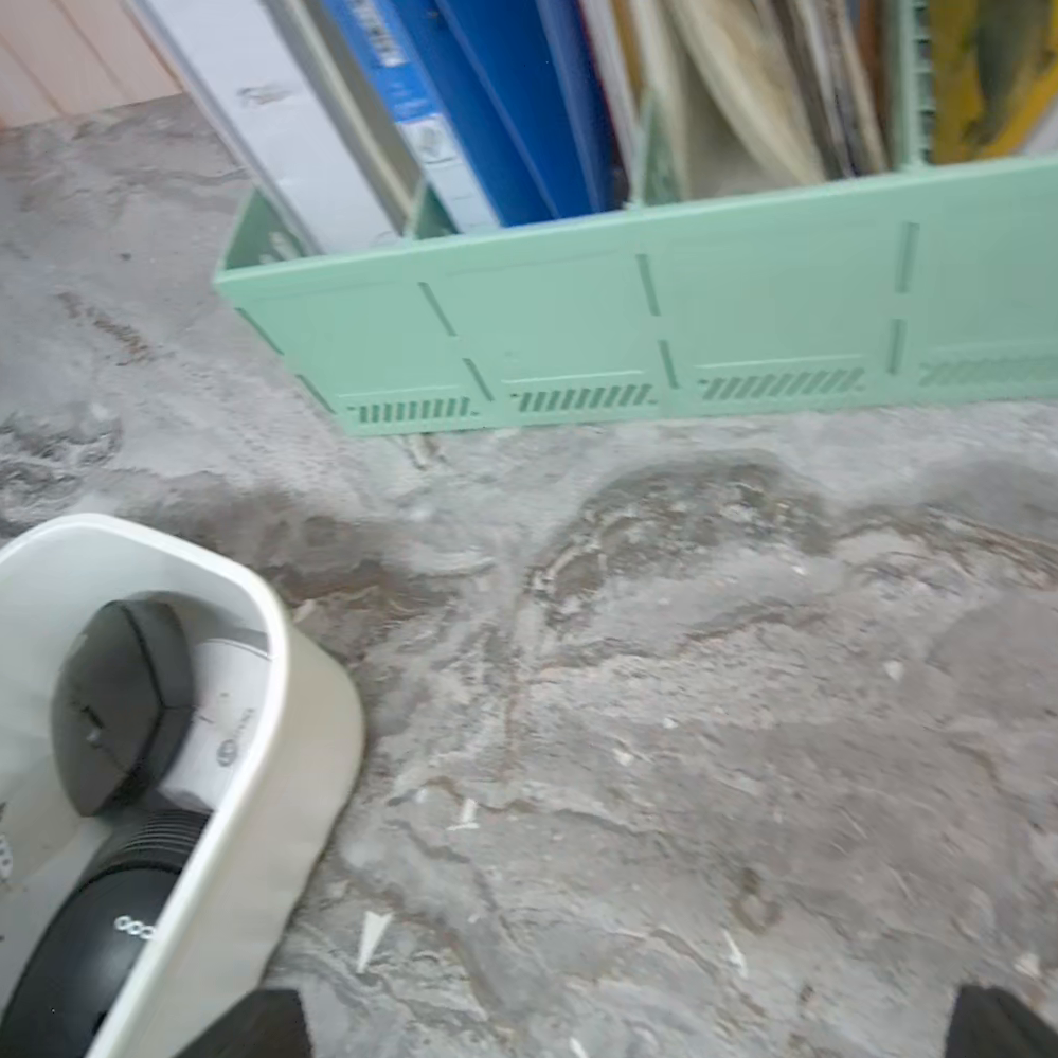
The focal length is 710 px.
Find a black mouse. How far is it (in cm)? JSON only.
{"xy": [126, 670], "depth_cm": 25.6}
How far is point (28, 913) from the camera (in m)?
0.285
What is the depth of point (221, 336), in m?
0.407
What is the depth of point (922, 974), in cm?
20.4
